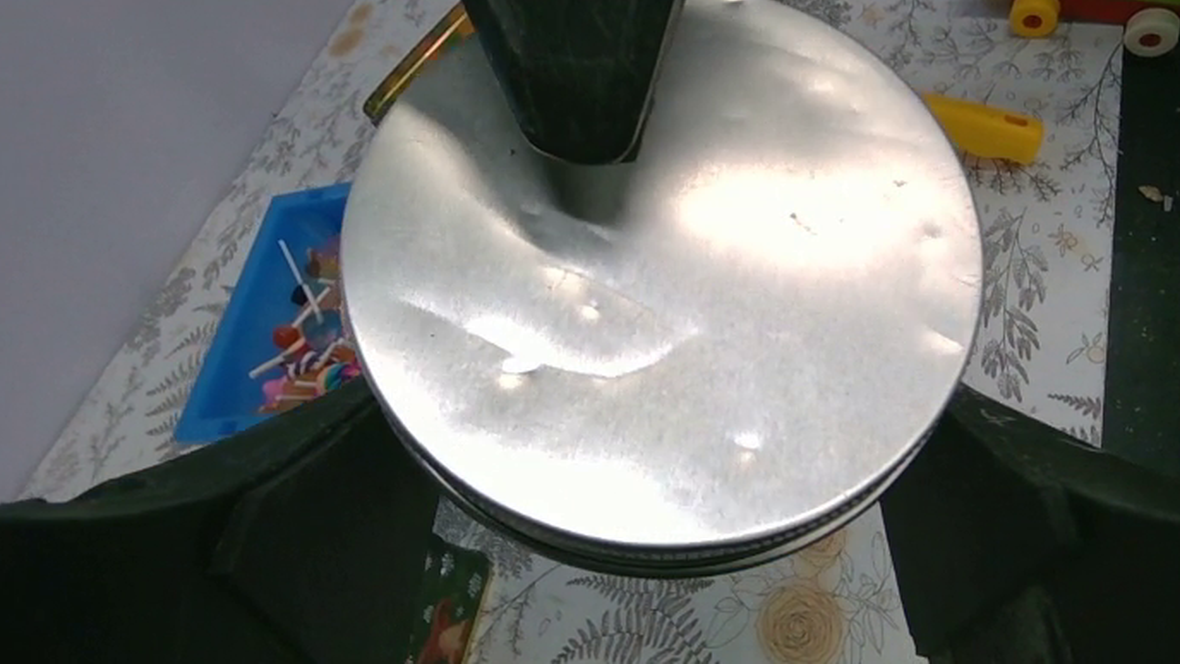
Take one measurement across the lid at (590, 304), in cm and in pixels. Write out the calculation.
Physical size ≈ 7.8 cm
Endpoints: (360, 357), (976, 217)
Size in pixels = sqrt((976 - 360)^2 + (357 - 217)^2) = 632 px
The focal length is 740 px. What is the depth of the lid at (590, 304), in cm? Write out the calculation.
Depth = focal length * physical size / size in pixels = 740 * 7.8 / 632 = 9.1 cm
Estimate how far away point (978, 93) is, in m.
0.45
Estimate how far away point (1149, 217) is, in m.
0.39
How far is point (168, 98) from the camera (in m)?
0.62
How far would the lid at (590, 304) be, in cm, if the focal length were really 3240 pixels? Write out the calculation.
Depth = focal length * physical size / size in pixels = 3240 * 7.8 / 632 = 40.0 cm
